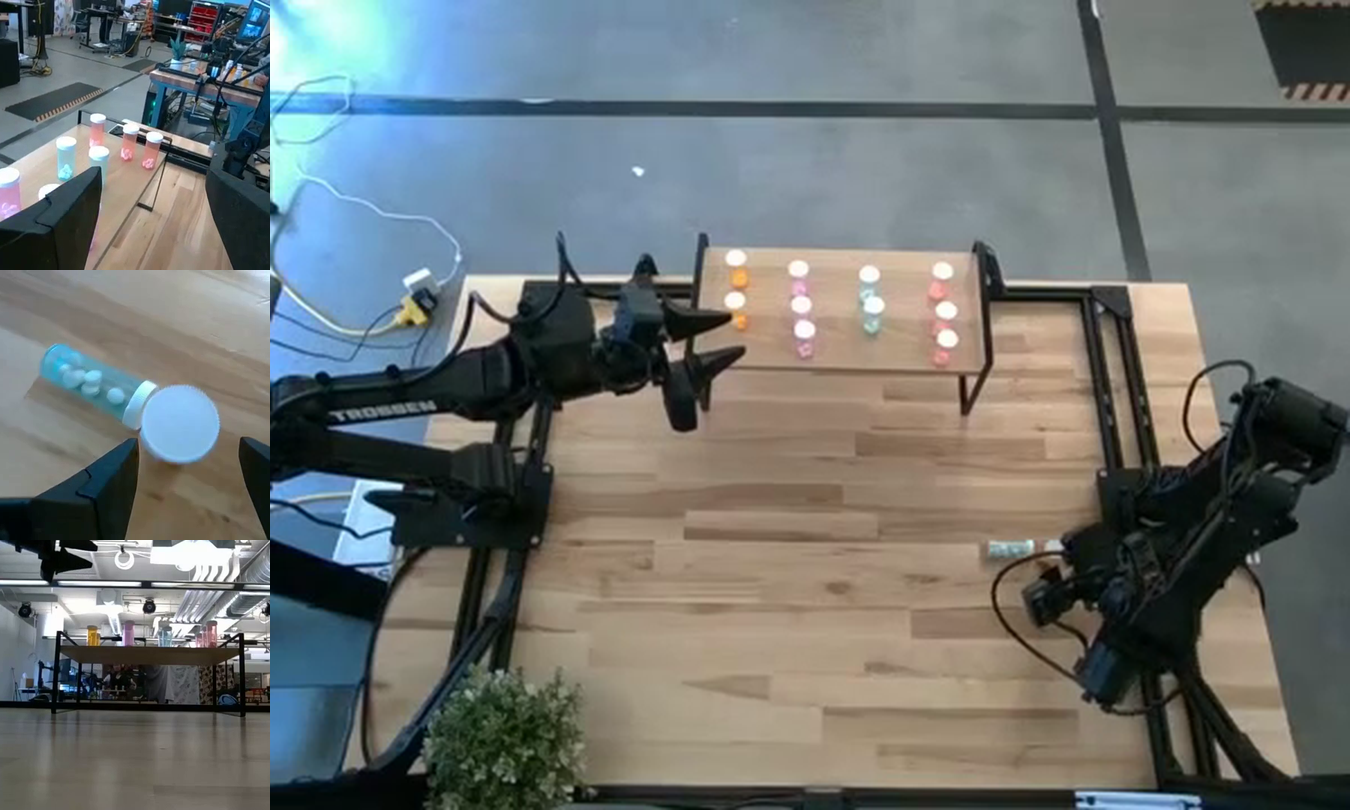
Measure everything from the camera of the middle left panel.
What's the range from the camera to the teal bottle near (88, 384) in centimetres? Number only.

14.7

Ranking the spot at pixel (188, 393) and the spot at pixel (35, 401) by distance from the camera, which comes out farther?

spot at pixel (35, 401)

Out of the spot at pixel (201, 282) and the spot at pixel (101, 438), which is closer in?

spot at pixel (101, 438)

Range to the spot at pixel (82, 439) in centimetres? Number only.

14.6

Identify whichever of the spot at pixel (201, 484) and the spot at pixel (115, 455) lies farther from the camera.

spot at pixel (201, 484)

What's the as-the-crow-flies distance from the spot at pixel (35, 401) to the teal bottle near (88, 384) in centimetres? Number only.

3.5

Give the 3D distance separating the spot at pixel (101, 438) and the spot at pixel (201, 282). Use centimetres. Number only.

13.1

How much is the distance from the spot at pixel (188, 393) to the spot at pixel (115, 455) in centimetres? Number only.

3.3

